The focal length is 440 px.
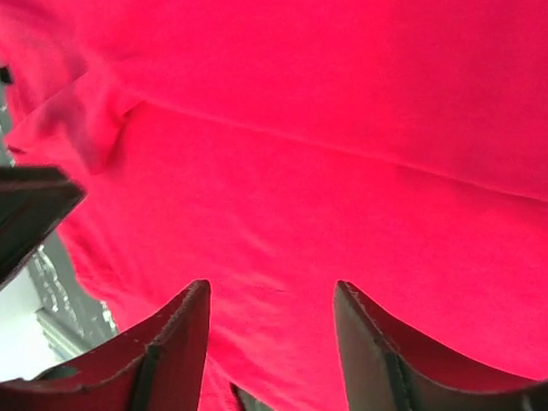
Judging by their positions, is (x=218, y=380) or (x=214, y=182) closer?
(x=214, y=182)

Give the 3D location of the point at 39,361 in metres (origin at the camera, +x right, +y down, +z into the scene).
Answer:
(-0.411, 0.273, 0.743)

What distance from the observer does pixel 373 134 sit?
0.178 meters

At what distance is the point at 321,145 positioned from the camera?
0.197 m

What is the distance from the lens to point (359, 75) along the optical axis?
6.81 inches

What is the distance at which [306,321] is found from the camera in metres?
0.249

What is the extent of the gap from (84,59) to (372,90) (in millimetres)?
207

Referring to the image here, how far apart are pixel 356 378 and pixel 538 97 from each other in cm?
10.2

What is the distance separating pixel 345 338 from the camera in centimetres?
12.3

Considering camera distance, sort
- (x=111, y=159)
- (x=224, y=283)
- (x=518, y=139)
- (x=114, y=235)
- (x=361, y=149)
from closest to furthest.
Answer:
(x=518, y=139), (x=361, y=149), (x=224, y=283), (x=111, y=159), (x=114, y=235)

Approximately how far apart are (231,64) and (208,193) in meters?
0.083

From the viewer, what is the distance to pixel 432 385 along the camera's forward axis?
6.0 cm

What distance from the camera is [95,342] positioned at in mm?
555

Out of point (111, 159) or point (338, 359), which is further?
point (111, 159)

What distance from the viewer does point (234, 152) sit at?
23.7cm

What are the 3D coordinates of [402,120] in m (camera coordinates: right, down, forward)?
(0.049, -0.032, 0.168)

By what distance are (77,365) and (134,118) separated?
235mm

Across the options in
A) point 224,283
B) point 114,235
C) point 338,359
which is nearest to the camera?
point 338,359

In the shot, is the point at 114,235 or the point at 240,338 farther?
the point at 114,235

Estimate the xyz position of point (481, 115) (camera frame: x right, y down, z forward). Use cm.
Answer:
(7.0, -3.0, 14.8)

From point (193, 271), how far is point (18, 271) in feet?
0.363

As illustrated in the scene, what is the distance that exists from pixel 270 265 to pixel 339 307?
11.9cm

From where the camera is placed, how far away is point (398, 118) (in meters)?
0.169
